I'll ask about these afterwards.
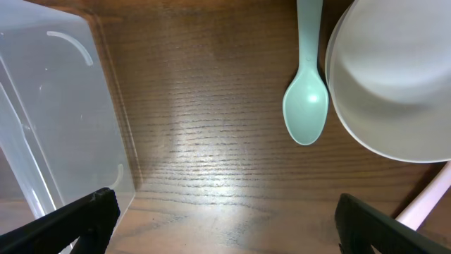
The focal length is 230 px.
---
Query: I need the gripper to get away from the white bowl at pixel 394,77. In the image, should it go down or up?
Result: Down
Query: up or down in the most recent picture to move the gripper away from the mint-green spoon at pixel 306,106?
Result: Down
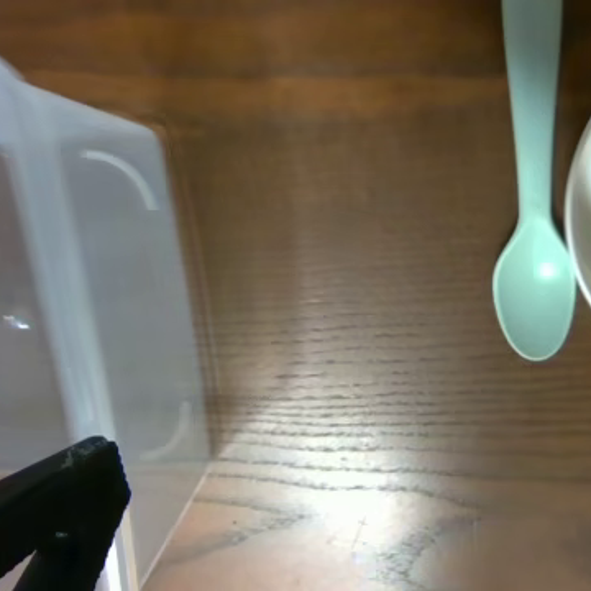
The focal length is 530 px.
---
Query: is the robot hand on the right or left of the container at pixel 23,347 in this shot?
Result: Right
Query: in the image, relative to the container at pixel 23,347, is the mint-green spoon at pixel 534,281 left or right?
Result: Right
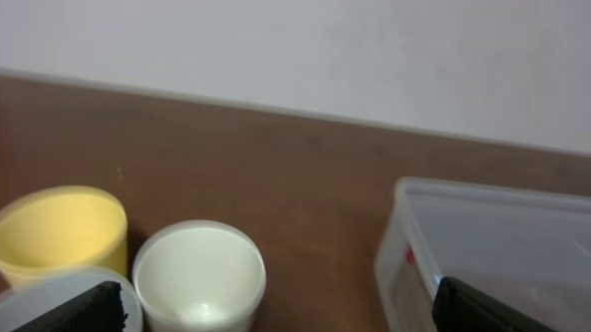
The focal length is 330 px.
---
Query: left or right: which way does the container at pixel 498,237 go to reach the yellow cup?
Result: Left
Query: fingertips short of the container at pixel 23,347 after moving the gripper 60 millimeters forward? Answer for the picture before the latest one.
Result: Yes
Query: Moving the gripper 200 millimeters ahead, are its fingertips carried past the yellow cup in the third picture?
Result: Yes
